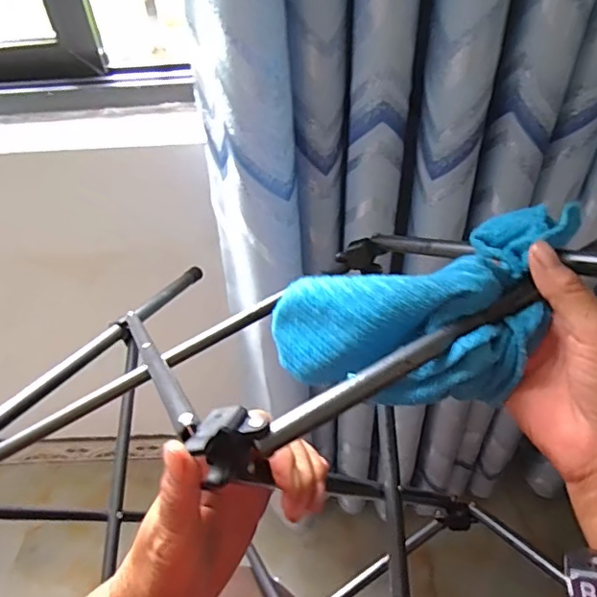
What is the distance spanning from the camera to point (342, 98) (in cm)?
52.9

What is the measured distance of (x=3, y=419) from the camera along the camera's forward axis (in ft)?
1.645

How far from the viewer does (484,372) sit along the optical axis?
304 millimetres

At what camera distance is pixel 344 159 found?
581 mm

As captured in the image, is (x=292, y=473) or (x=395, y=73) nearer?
(x=292, y=473)

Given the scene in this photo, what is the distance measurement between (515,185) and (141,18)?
61.6 centimetres

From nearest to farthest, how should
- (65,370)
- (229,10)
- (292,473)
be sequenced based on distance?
1. (292,473)
2. (229,10)
3. (65,370)

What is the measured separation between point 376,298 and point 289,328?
0.247 ft

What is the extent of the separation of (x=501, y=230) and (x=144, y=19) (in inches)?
28.60

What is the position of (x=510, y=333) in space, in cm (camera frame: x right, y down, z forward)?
(11.5, 1.9, 30.1)

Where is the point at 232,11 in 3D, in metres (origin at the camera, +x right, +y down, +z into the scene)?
(-0.052, -0.226, 0.430)

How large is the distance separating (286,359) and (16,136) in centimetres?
68.4

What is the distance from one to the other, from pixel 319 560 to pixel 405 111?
896 millimetres

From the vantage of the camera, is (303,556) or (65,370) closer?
(65,370)

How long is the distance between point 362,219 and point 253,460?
375mm

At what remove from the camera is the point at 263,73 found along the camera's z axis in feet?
1.517

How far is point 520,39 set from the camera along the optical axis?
0.478 m

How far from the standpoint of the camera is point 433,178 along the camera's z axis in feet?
1.820

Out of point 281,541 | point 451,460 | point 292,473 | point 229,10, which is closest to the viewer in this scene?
point 292,473

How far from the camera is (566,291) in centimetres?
27.9

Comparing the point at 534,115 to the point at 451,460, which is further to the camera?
the point at 451,460

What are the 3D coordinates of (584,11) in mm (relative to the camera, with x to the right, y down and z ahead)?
(235, -236, 450)

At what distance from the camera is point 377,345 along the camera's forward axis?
0.329 meters
